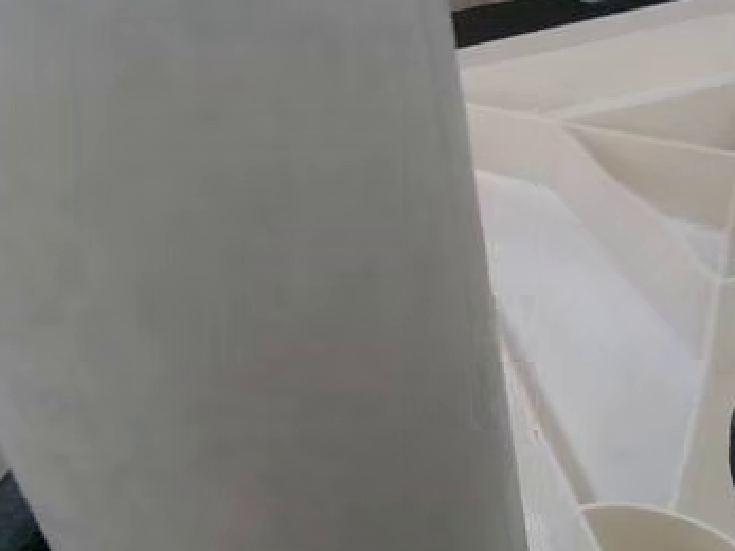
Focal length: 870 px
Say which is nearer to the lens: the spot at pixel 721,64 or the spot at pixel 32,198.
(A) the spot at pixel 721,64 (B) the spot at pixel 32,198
B
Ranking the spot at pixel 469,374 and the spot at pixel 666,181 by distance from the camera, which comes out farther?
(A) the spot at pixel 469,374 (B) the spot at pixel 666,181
B
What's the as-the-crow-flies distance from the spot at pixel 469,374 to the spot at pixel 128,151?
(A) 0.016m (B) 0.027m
B
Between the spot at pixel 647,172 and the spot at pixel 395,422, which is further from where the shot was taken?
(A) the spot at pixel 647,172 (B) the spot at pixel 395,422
A
